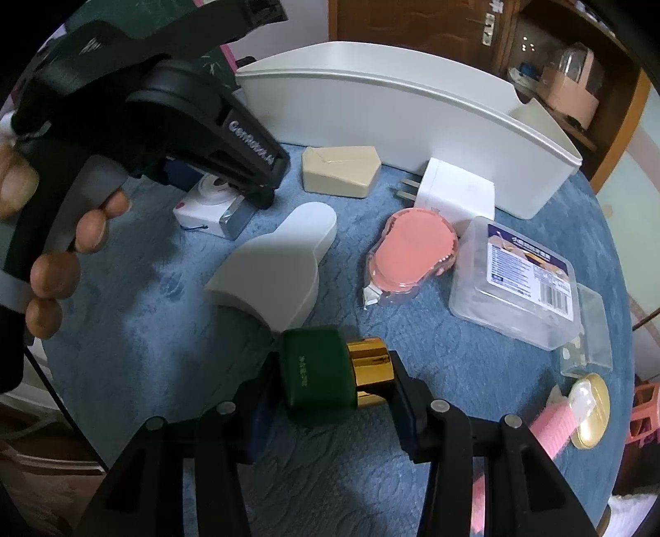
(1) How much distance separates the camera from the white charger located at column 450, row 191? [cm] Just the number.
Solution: 14.5
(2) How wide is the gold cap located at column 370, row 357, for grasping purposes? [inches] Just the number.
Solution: 0.6
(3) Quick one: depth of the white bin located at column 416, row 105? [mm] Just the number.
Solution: 135
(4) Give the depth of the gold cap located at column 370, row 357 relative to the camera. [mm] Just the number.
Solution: 98
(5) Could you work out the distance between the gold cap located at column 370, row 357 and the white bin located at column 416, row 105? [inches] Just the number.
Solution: 6.4
